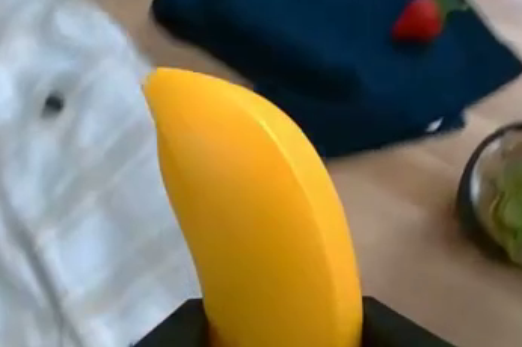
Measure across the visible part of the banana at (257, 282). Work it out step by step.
Real span: about 2.8 cm
Edges: (203, 289), (356, 271)
Span in pixels = sqrt((356 - 203)^2 + (289 - 271)^2) = 154 px
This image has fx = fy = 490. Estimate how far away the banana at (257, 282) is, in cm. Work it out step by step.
Depth = focal length * real span / span in pixels = 490 * 2.8 / 154 = 8.9 cm
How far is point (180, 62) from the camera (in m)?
0.422
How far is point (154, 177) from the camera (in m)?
0.369
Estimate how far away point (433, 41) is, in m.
0.397
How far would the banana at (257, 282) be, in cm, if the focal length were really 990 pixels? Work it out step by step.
Depth = focal length * real span / span in pixels = 990 * 2.8 / 154 = 18.0 cm
